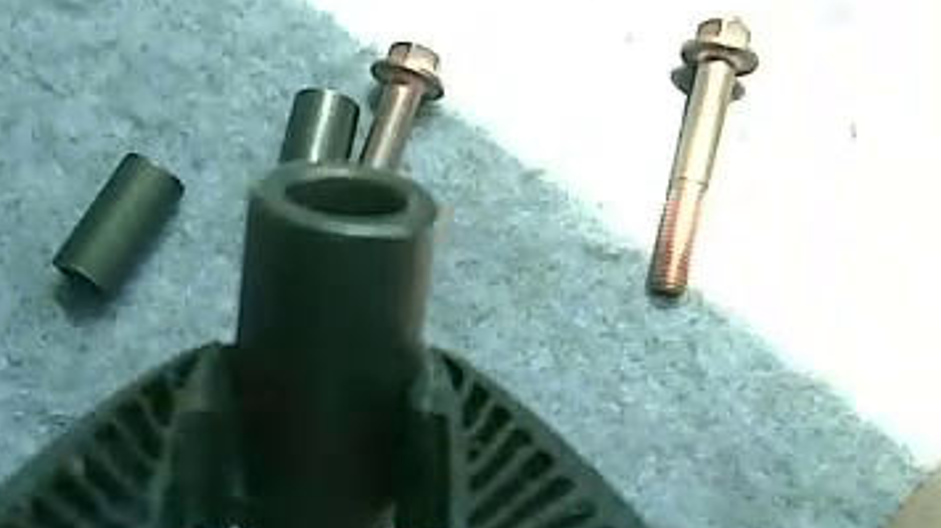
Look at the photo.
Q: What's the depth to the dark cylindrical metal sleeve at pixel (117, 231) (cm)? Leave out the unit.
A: 29
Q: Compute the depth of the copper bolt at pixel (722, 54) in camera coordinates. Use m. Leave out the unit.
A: 0.31
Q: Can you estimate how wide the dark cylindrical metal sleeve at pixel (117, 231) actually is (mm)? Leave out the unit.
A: 18
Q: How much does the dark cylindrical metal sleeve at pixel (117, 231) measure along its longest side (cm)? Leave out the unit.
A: 3
